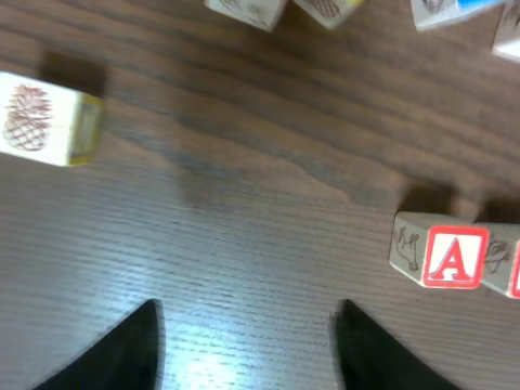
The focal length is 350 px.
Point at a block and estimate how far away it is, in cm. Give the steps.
Position in the image: (41, 117)
Edge pixels: (32, 158), (49, 84)
Apparent span = √((49 - 32)² + (158 - 84)²) = 76 px
Real span ≈ 2.9 cm
Depth = focal length · real span / apparent span = 350 · 2.9 / 76 = 13.4 cm
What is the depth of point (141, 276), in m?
0.175
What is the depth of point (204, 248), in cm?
17.6
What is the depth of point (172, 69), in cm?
16.2
